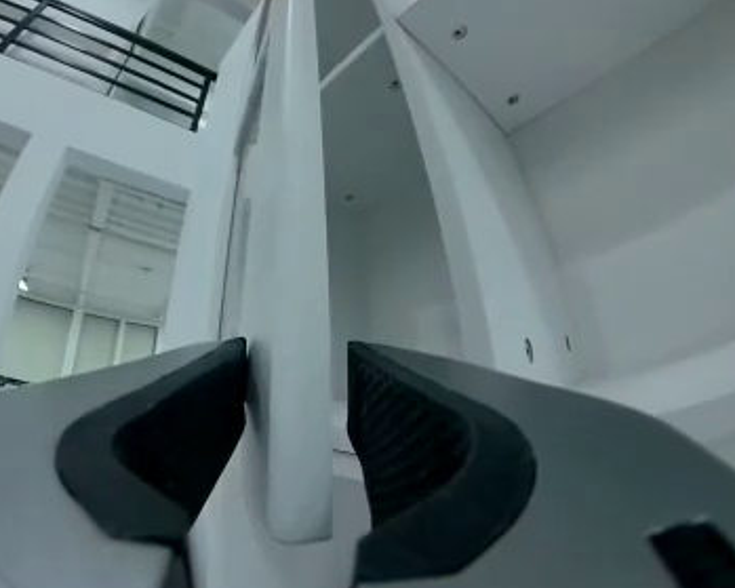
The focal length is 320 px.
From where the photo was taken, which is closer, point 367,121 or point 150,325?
point 367,121

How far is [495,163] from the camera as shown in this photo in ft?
0.866

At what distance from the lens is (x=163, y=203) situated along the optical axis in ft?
6.508

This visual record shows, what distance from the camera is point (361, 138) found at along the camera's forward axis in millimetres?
359

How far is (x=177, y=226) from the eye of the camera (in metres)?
2.347

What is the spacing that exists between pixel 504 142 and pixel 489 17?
149 millimetres

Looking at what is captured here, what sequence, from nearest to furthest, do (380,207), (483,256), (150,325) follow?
(483,256) < (380,207) < (150,325)

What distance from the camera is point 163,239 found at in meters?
2.516

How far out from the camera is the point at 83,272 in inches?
119.94

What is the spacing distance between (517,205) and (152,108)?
239.9cm

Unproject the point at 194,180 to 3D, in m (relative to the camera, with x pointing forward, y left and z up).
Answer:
(1.541, 0.972, 0.607)

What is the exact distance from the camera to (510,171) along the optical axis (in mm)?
308

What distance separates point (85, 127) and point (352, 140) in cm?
177.7

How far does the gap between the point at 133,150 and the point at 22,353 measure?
5685 mm

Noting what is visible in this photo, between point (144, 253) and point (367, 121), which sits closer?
point (367, 121)

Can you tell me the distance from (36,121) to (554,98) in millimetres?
2089

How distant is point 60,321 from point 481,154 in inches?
276.98

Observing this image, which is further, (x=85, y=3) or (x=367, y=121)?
(x=85, y=3)

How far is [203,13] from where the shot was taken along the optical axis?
2.085 m

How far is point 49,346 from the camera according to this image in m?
4.228

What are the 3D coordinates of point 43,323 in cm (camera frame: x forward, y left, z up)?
(415.2, 567.8, -101.2)

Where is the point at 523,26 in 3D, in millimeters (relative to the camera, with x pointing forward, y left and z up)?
(226, -164, 235)

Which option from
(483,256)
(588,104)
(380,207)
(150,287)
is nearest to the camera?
(483,256)
